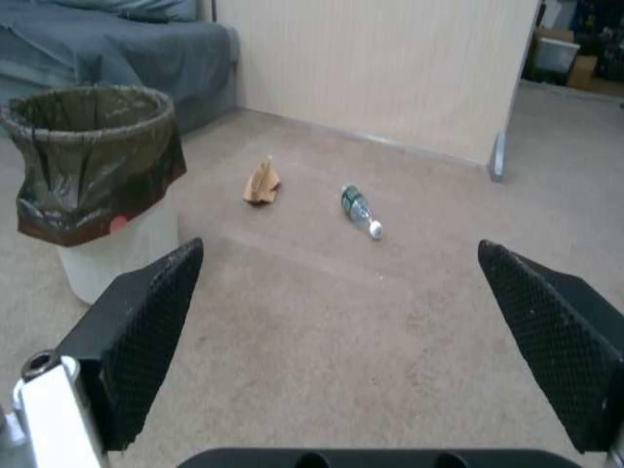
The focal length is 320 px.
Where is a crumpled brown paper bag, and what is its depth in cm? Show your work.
Position in the image: (262, 182)
Edge pixels: (250, 176), (278, 186)
Size in pixels = sqrt((278 - 250)**2 + (186 - 176)**2) = 30 px
True size ~ 8.4 cm
Depth = focal length * true size / size in pixels = 320 * 8.4 / 30 = 89.6 cm
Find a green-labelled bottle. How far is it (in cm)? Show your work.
Position in the image: (360, 210)
Edge pixels: (344, 187), (375, 240)
Size in pixels = sqrt((375 - 344)**2 + (240 - 187)**2) = 61 px
True size ~ 15.3 cm
Depth = focal length * true size / size in pixels = 320 * 15.3 / 61 = 80.3 cm
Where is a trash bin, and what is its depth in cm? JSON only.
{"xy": [97, 181], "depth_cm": 46.0}
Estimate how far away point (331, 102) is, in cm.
144.3
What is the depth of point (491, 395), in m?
0.49
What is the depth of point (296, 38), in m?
1.40
